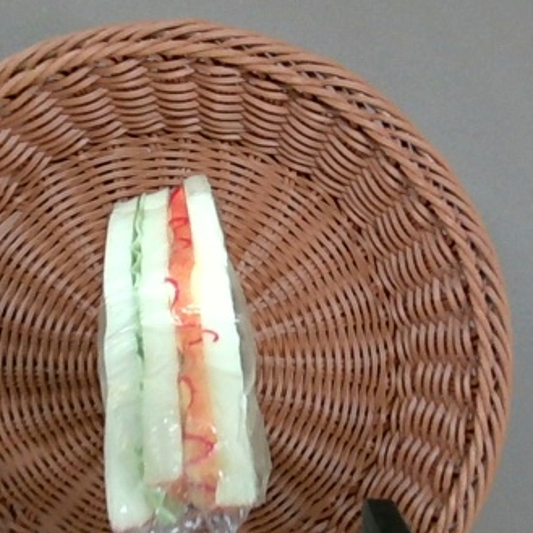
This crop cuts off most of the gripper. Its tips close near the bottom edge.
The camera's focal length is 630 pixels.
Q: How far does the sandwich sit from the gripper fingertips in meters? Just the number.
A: 0.061
